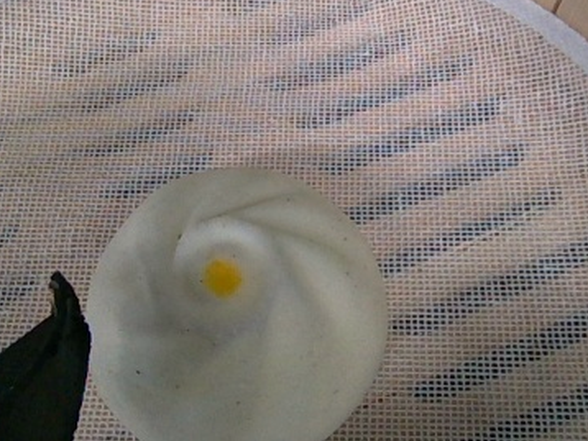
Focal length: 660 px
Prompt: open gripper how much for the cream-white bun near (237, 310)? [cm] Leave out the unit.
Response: 5.4

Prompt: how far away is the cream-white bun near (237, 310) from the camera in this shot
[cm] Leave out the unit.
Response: 10.6

